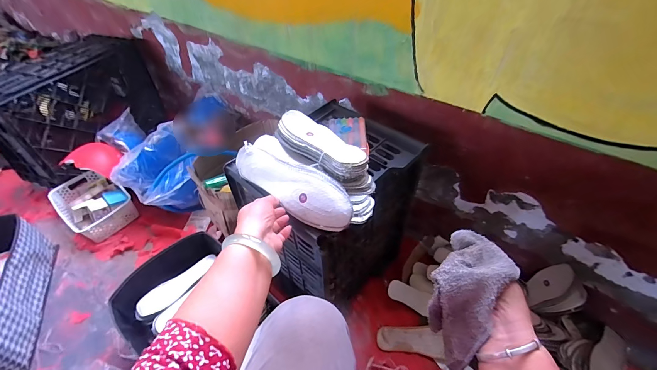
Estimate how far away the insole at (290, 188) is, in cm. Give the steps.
Opposite edges: (235, 163), (351, 217)
True span ≈ 22.1 cm
Span in the image = √((351 - 235)² + (217 - 163)²) = 128 px
Focal length ≈ 300 px
Depth = focal length · true span / span in the image = 300 · 22.1 / 128 = 51.8 cm
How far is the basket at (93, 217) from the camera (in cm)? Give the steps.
Opposite edges: (72, 178), (111, 236)
True span ≈ 25.9 cm
Span in the image = √((111 - 72)² + (236 - 178)²) = 70 px
Depth = focal length · true span / span in the image = 300 · 25.9 / 70 = 111.0 cm
